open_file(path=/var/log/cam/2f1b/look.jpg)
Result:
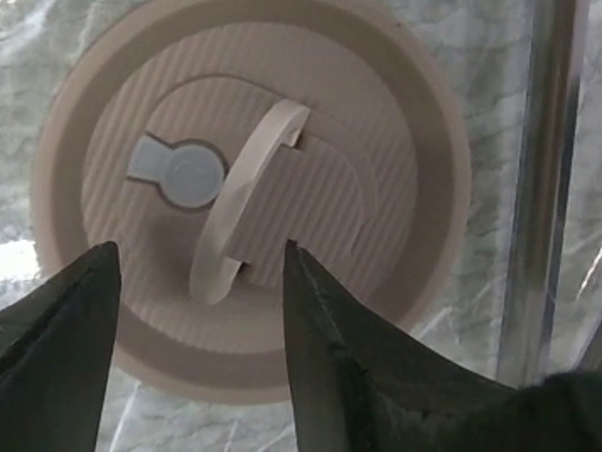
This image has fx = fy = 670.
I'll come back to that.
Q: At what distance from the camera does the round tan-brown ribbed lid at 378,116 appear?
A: approx. 179 mm
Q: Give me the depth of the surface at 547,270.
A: approx. 221 mm
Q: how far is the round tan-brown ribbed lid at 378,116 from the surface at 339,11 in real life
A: approx. 31 mm
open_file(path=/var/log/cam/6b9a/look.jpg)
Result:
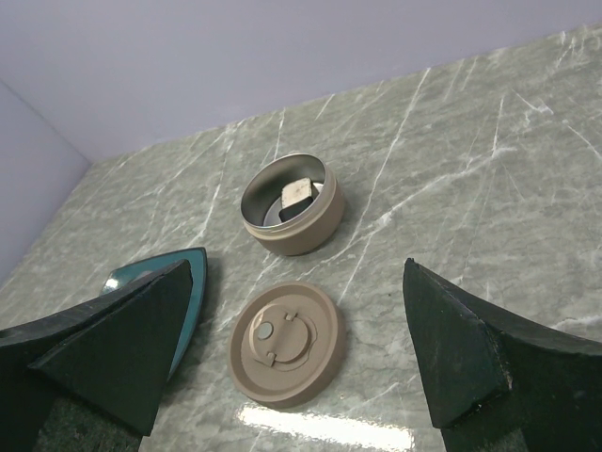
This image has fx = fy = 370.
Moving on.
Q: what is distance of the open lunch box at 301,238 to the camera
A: approx. 385 mm
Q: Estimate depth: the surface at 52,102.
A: approx. 779 mm
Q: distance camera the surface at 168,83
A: approx. 667 mm
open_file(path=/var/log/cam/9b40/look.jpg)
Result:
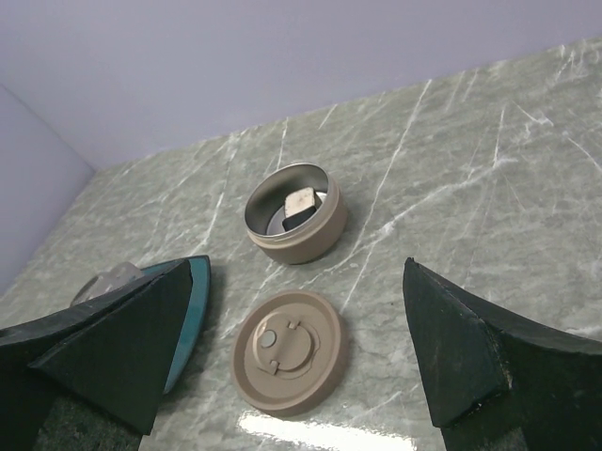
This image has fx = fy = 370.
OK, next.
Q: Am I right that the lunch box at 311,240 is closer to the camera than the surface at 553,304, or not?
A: no
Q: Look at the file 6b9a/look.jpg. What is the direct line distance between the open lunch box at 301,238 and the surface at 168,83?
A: approx. 461 mm
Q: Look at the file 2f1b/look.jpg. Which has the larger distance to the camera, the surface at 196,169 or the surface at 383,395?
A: the surface at 196,169
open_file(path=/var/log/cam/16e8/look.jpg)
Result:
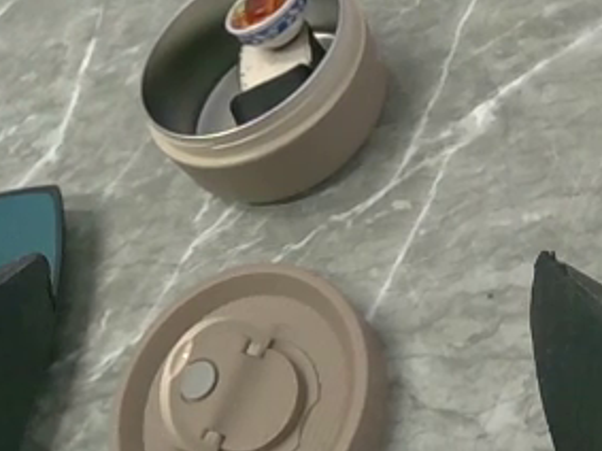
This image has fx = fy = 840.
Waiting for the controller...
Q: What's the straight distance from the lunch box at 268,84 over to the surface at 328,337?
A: approx. 123 mm
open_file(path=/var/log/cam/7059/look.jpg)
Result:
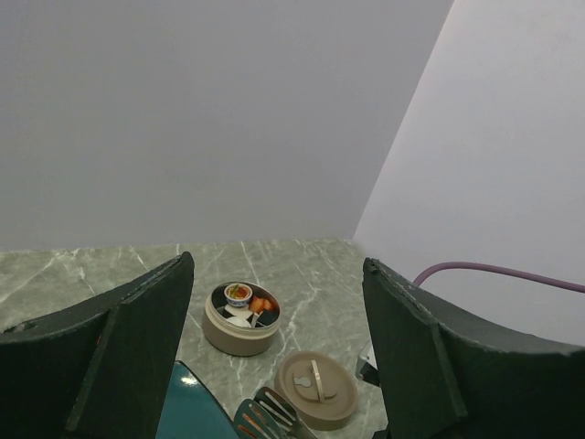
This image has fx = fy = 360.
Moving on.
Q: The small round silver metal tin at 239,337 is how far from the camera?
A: approx. 488 mm
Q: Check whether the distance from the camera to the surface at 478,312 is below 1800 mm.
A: yes
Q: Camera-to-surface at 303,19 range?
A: approx. 646 mm
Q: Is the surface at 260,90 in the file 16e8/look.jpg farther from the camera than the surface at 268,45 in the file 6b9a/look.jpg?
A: no
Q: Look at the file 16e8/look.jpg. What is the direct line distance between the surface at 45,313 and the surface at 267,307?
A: approx. 209 mm
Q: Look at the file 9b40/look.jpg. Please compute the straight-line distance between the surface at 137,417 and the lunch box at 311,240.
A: approx. 286 mm
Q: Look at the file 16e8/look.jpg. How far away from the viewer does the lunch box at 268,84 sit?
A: approx. 384 mm
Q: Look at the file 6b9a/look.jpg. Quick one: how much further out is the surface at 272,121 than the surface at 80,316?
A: approx. 544 mm
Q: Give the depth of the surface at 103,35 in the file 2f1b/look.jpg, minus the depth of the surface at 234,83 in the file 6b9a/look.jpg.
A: -483 mm
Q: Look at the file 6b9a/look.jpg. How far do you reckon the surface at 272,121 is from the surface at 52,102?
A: approx. 512 mm
